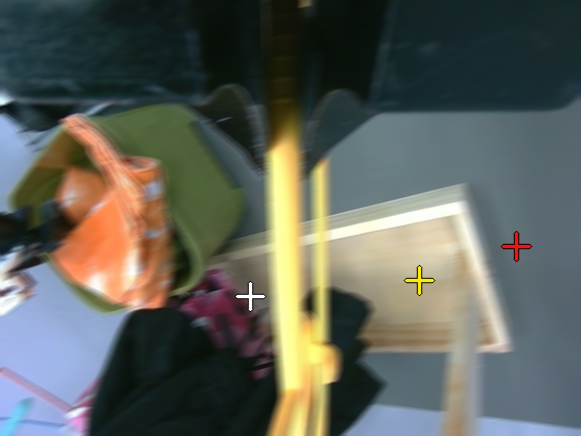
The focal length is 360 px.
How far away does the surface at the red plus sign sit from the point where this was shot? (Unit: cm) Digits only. 45.1
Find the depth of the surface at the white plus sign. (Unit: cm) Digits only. 71.6
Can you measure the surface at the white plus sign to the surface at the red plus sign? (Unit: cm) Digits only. 46.9
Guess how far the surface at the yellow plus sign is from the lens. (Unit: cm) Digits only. 53.2
